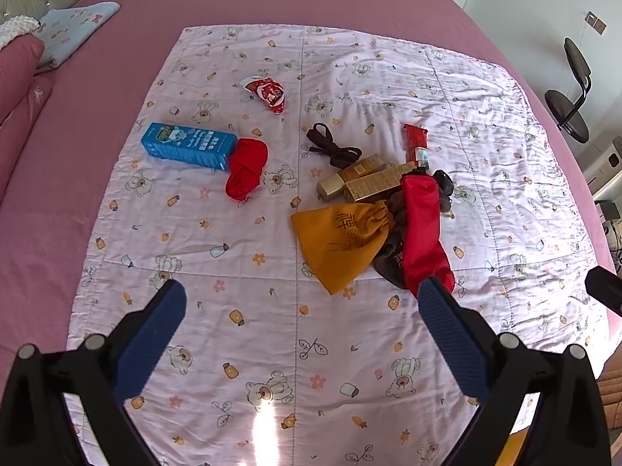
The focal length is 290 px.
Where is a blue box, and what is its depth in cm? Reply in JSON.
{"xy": [187, 146], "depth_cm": 43.4}
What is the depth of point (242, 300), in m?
0.360
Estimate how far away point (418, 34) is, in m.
0.797
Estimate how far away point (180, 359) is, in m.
0.308
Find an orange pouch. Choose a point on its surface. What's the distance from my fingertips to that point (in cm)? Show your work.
Where the fingertips would meet: pixel (301, 276), depth ≈ 13.1 cm
Orange pouch: pixel (342, 243), depth ≈ 39.7 cm
Ahead = object depth - fingertip depth = 39.7 - 13.1 = 26.6 cm
Right of the fingertips ≈ 5.6 cm
Down from the fingertips ≈ 2.3 cm
Distance = sqrt(ahead^2 + right^2 + down^2) = sqrt(26.6^2 + 5.6^2 + 2.3^2) = 27.3 cm
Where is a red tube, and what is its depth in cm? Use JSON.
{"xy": [416, 147], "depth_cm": 48.8}
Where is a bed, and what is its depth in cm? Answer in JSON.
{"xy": [82, 149], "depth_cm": 47.7}
